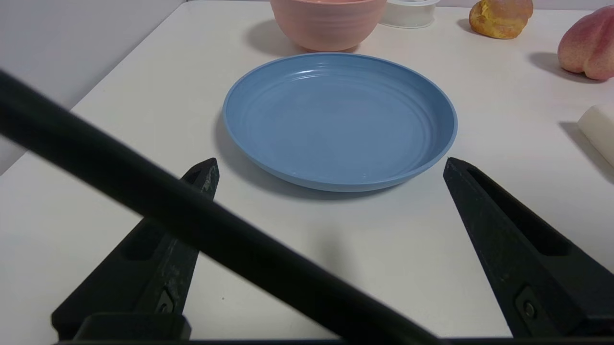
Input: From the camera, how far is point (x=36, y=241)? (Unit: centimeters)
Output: 20.5 cm from the camera.
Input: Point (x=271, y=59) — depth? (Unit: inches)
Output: Looks like 15.5 in.
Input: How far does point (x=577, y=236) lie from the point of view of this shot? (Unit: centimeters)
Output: Somewhere near 20.9 cm.
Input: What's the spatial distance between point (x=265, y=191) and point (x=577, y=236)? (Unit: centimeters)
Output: I'd say 22.1 cm.
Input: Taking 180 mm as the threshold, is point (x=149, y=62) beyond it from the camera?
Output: Yes.
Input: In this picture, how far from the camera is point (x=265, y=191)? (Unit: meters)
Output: Close to 0.236 m.
